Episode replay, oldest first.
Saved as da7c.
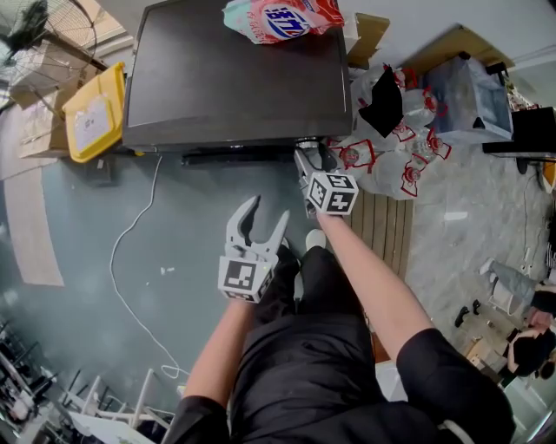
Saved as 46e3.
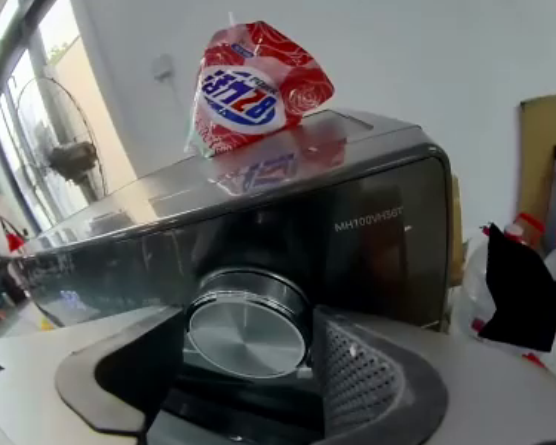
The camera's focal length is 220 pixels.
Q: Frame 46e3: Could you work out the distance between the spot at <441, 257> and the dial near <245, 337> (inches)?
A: 3.8
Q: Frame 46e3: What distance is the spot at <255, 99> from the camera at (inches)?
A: 11.7
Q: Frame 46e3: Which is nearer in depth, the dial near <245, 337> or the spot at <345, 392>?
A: spot at <345, 392>
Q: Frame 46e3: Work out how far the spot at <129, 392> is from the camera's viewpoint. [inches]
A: 2.2
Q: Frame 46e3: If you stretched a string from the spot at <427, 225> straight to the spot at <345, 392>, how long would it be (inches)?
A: 2.9
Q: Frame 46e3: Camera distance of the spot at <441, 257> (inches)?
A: 3.7
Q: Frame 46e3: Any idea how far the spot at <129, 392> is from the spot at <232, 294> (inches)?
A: 2.1
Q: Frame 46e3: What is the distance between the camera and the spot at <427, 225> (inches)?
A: 3.5
